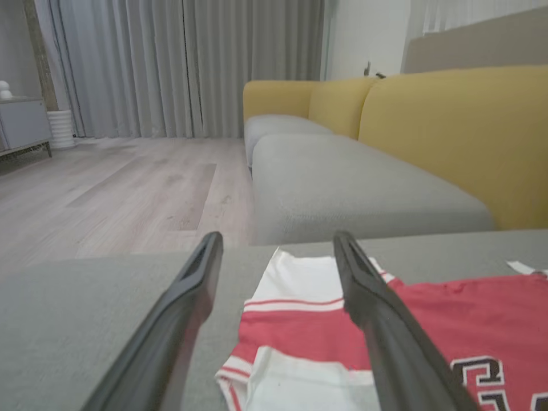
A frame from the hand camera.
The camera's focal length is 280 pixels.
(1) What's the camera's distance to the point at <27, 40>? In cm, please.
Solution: 253
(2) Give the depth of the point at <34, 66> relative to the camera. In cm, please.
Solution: 254
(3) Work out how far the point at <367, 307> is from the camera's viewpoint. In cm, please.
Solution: 8
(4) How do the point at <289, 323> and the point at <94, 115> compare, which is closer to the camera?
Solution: point at <289, 323>
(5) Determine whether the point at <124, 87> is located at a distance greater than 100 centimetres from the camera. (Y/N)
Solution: Y.
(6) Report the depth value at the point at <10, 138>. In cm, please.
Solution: 193
